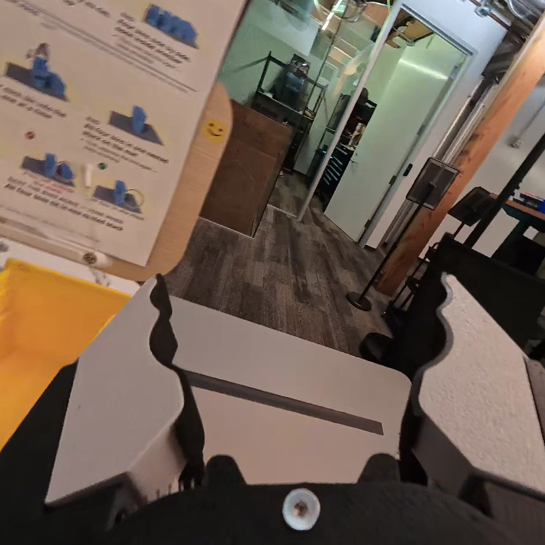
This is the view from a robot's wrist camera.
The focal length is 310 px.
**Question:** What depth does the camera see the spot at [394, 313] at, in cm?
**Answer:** It's roughly 247.1 cm from the lens.

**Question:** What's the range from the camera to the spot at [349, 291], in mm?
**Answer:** 2750 mm, roughly.

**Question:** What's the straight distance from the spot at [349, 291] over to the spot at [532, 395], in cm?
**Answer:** About 276.8 cm.

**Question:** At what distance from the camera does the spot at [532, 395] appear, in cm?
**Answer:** It's roughly 6.5 cm from the lens.

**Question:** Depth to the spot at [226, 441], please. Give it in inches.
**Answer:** Around 14.6 in.

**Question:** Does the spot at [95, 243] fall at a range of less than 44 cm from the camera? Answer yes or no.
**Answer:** Yes

